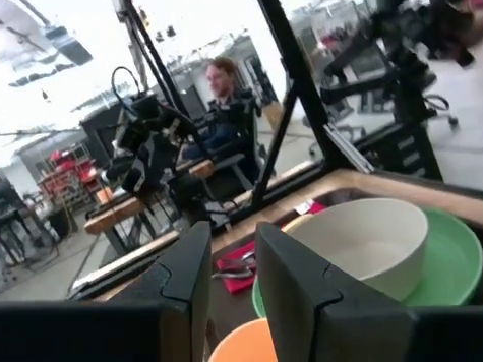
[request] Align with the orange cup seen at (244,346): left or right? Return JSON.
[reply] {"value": "right"}
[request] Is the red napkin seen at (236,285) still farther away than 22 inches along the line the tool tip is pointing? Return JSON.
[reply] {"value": false}
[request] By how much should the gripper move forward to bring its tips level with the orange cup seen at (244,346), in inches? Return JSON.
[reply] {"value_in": 5.0}
